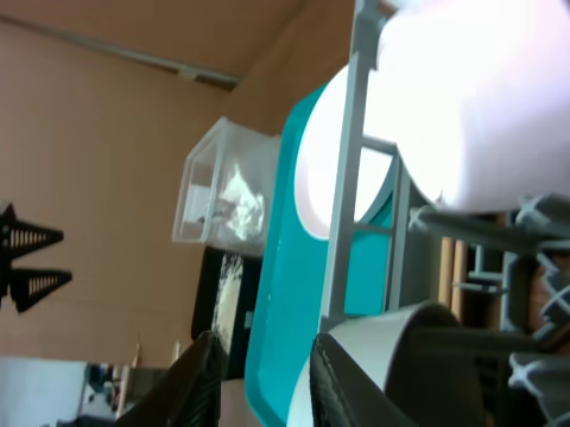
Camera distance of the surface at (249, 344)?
532mm

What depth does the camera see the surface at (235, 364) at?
544mm

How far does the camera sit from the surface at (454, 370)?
183mm

